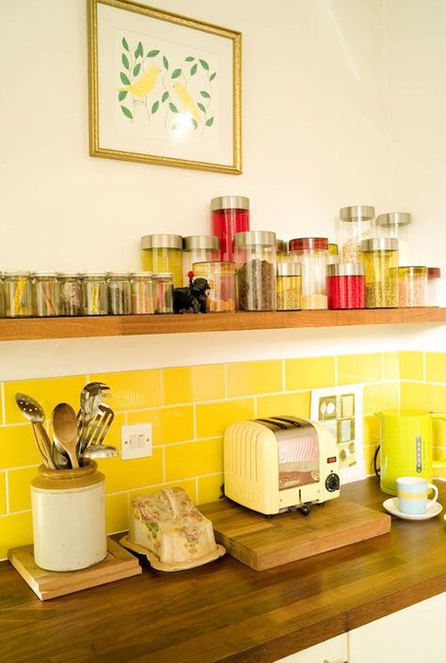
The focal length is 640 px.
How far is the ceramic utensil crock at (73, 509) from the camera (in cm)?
142.9
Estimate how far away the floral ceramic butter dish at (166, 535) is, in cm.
157.4
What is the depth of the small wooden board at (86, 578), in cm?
144.1
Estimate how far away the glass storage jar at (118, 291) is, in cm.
146.1
